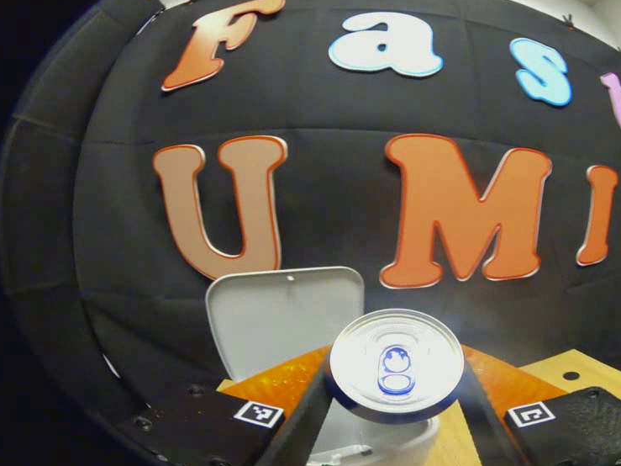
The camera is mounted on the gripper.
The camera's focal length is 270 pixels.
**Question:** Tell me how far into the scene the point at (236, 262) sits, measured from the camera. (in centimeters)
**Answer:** 56.3

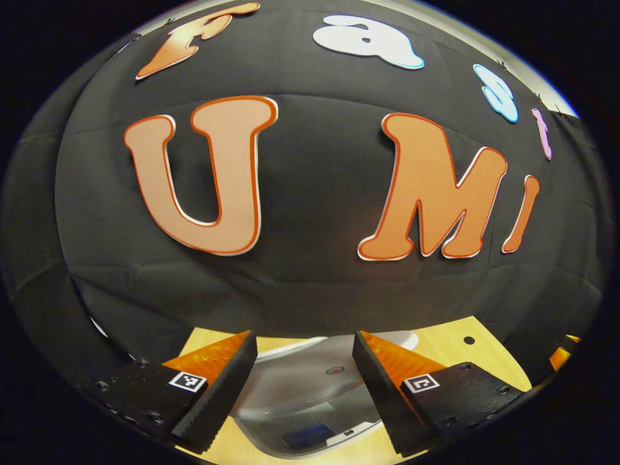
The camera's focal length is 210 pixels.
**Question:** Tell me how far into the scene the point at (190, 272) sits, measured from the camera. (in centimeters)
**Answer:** 45.4

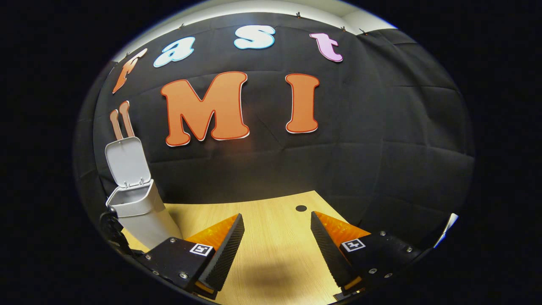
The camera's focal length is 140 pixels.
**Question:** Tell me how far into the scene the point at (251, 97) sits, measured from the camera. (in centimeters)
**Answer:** 40.0

